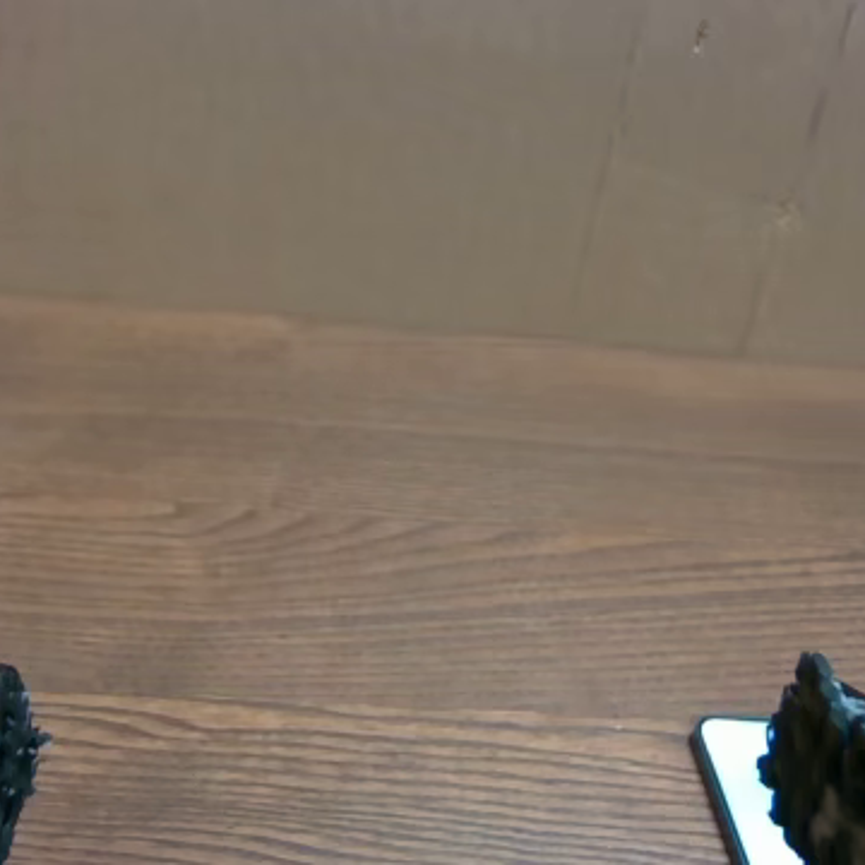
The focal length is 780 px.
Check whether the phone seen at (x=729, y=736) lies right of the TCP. yes
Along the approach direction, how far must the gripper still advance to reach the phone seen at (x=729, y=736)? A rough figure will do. 6 in.
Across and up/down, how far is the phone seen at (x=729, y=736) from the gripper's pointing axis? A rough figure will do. 5 in right, 6 in down.
